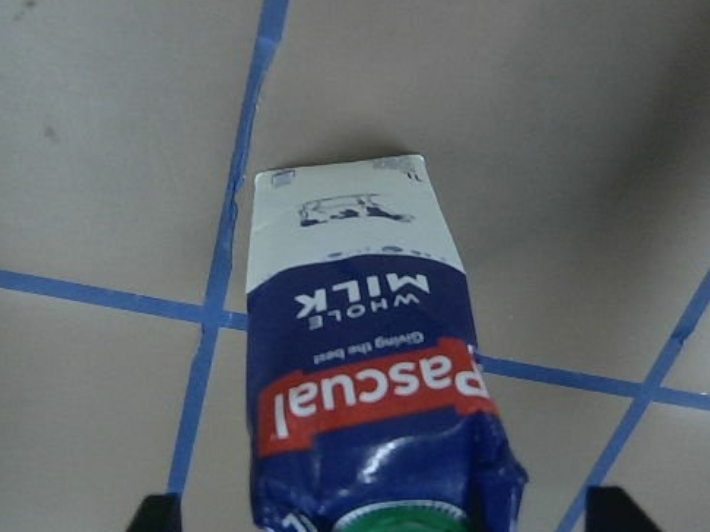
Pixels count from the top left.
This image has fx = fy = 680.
* **which farther the spot at column 481, row 19 or the spot at column 542, row 272:** the spot at column 542, row 272
